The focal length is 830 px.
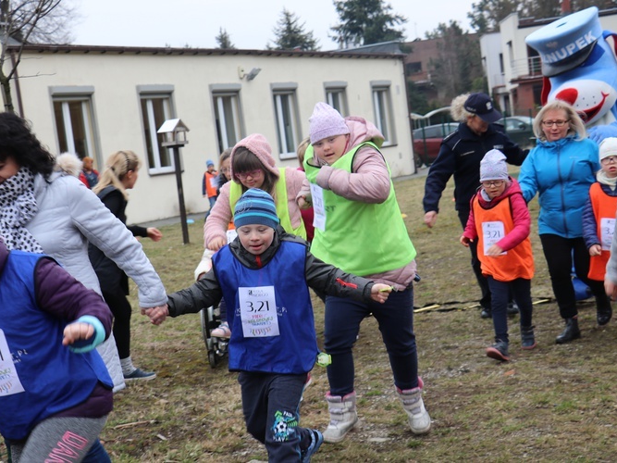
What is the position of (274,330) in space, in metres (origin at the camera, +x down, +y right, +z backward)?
(0.46, -0.16, -3.88)

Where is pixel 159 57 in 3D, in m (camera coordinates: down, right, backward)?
(-4.75, -4.08, -22.79)

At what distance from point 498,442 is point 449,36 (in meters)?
76.6

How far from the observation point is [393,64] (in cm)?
3189

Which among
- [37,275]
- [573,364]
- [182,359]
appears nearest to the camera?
[37,275]

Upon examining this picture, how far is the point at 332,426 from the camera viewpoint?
480 cm

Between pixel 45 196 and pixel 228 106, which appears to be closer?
pixel 45 196

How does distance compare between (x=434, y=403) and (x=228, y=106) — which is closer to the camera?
(x=434, y=403)

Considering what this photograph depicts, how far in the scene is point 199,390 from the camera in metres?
6.34

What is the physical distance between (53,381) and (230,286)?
3.73ft

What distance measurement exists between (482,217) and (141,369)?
125 inches

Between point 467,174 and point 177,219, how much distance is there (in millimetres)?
15918

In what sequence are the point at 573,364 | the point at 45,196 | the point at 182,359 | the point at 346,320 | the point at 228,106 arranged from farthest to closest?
the point at 228,106 → the point at 182,359 → the point at 573,364 → the point at 346,320 → the point at 45,196

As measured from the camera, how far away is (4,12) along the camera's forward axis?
43.2ft

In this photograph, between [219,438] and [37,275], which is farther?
[219,438]

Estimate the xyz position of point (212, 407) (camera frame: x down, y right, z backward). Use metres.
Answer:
(1.23, -0.67, -5.81)

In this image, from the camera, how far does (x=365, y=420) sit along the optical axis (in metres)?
5.16

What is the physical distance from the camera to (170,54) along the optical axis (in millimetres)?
23109

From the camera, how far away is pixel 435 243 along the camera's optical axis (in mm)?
12770

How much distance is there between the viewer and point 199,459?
15.9ft

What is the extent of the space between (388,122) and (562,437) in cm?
2787

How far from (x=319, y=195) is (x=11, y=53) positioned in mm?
15496

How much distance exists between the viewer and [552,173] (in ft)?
21.0
